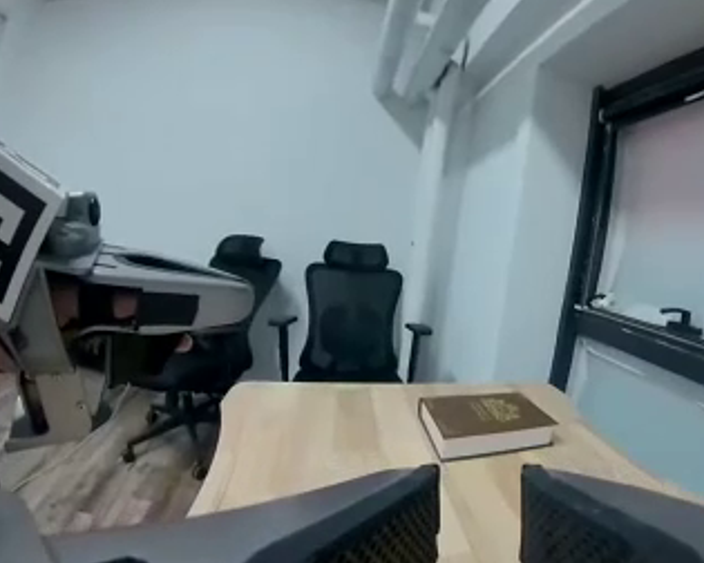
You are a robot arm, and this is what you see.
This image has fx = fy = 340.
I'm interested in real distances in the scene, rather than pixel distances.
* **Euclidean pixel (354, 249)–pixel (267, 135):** 82 cm
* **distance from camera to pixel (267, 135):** 192 cm
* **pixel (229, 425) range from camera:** 58 cm
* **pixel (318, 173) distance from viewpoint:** 193 cm
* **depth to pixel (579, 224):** 96 cm
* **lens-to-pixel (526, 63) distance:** 102 cm
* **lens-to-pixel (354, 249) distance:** 181 cm
